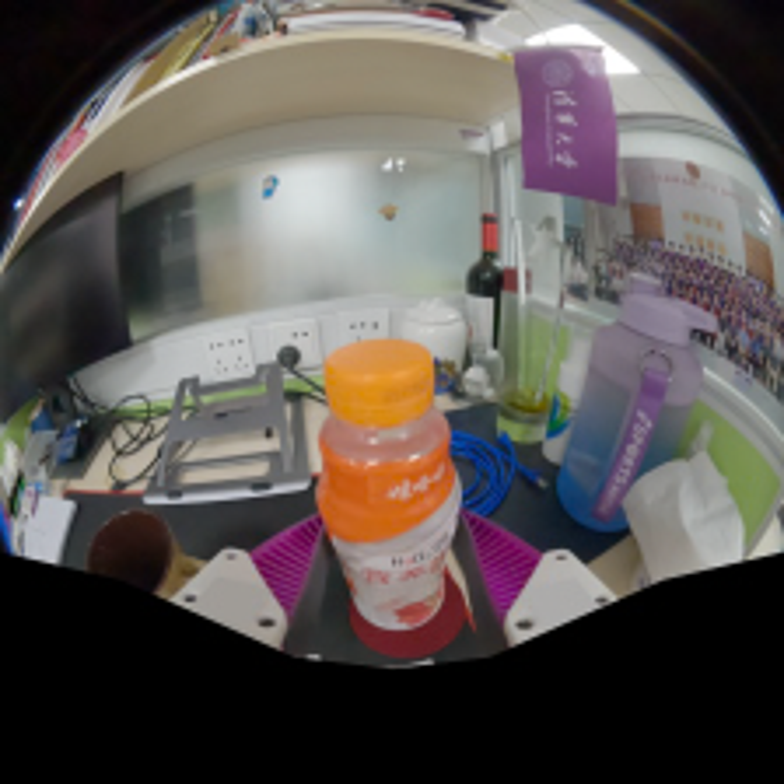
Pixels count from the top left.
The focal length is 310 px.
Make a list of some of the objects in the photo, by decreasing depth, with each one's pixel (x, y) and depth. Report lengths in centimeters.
white power socket: [372, 323]; 48.5 cm
white power socket: [302, 334]; 46.2 cm
white power socket: [229, 355]; 44.5 cm
dark wine bottle: [484, 281]; 43.5 cm
white ceramic jar: [439, 327]; 40.7 cm
blue coiled cable: [495, 463]; 32.6 cm
gray laptop stand: [288, 470]; 32.0 cm
purple blue water bottle: [645, 372]; 14.3 cm

